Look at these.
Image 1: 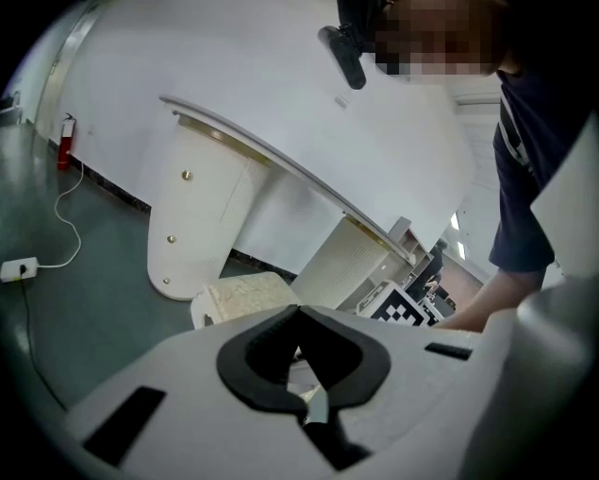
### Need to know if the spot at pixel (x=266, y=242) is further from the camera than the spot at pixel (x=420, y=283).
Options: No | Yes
No

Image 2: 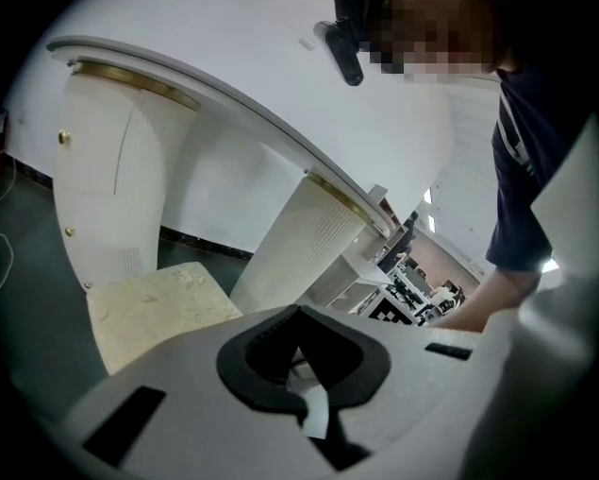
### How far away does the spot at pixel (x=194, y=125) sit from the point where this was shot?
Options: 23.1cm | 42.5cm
42.5cm

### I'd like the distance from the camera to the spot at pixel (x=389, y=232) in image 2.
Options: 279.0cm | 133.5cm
133.5cm

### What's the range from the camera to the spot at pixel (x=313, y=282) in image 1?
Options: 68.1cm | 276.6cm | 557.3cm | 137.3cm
68.1cm

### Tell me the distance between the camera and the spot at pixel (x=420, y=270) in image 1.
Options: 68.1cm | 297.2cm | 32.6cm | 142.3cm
142.3cm

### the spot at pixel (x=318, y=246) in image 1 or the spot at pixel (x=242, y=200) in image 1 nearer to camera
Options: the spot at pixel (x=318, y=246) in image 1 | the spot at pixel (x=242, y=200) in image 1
the spot at pixel (x=242, y=200) in image 1

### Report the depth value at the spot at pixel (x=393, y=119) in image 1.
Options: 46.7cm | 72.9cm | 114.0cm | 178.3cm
72.9cm

